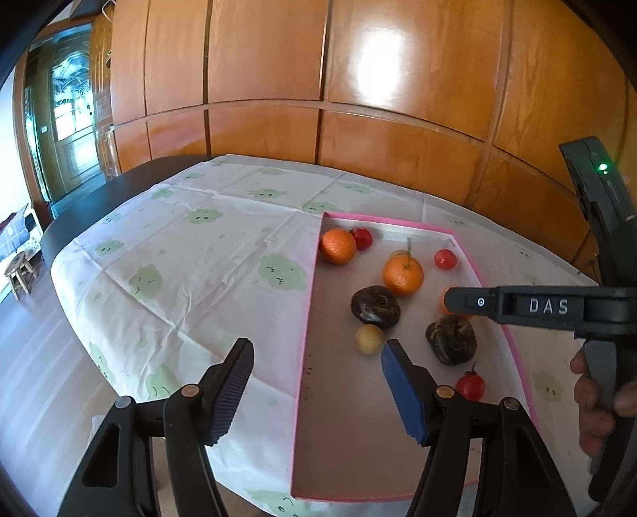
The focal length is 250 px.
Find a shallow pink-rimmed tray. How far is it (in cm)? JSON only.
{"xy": [354, 453], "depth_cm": 12.9}
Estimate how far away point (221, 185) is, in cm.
43.2
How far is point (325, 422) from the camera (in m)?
0.145
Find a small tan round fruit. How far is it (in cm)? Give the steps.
Location: (370, 338)
Edges: (356, 342), (384, 336)
Span in the image = √((384 - 356)² + (342 - 336)²) = 29 px
Real span ≈ 2.2 cm
Depth = focal length · real span / span in the image = 250 · 2.2 / 29 = 19.0 cm
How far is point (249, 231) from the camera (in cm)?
31.2
